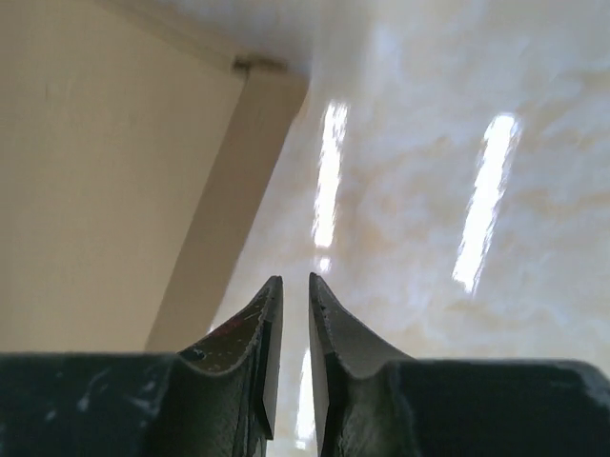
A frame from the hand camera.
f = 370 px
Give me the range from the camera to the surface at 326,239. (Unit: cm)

22.1 centimetres

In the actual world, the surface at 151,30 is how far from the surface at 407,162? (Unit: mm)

132 millimetres

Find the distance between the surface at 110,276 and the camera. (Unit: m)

0.193 metres

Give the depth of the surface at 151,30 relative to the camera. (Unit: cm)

14.4 centimetres

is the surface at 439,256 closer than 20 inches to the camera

yes

